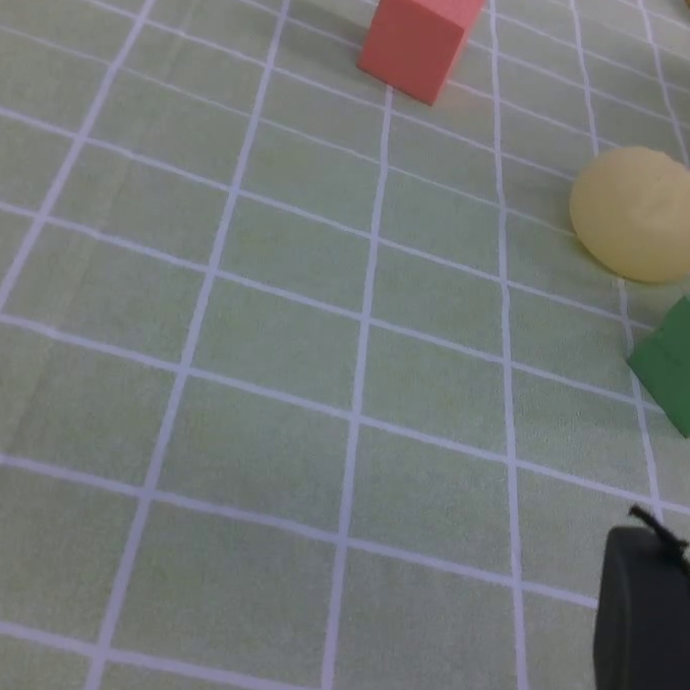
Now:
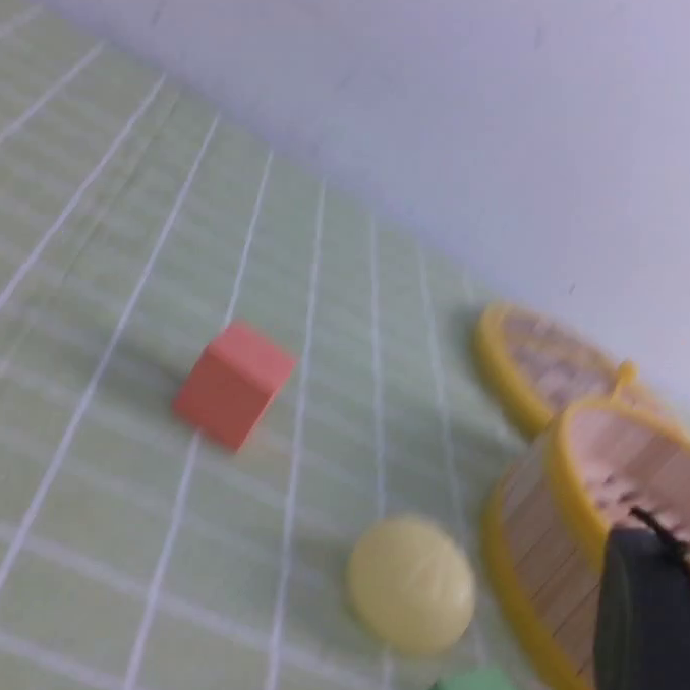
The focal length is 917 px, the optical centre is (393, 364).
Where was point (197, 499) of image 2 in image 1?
[401, 149]
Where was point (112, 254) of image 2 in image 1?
out of view
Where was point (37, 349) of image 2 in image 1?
[211, 14]
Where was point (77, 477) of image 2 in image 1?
[277, 134]
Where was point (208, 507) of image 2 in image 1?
[413, 156]
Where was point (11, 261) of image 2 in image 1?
out of view
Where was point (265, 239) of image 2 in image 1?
out of view
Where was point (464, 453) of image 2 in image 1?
[682, 91]
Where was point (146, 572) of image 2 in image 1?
[361, 218]
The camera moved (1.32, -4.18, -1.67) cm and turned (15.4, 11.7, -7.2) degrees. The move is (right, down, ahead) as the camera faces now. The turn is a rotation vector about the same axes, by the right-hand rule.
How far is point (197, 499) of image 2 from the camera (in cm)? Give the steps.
Match in image 1: (401, 149)
Lens distortion: small
With the camera's turn undone = (401, 149) rotated by (-15.4, -11.7, 7.2) degrees = (224, 389)
Disparity in y = 389 - 499 = -110 px
Pixels from centre = 389 - 364 = 25 px
Depth = (focal length * move down - pixels from centre * move ahead) / disparity = (917 * (-4.18) - 25 * (-1.67)) / (-110) = (-3833.06 - (-41.75)) / (-110) = -3791.31 / (-110) = 34.5 cm
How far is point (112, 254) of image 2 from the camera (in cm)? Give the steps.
Match in image 1: out of view, so can't triangulate
Depth ≈ 43.7 cm
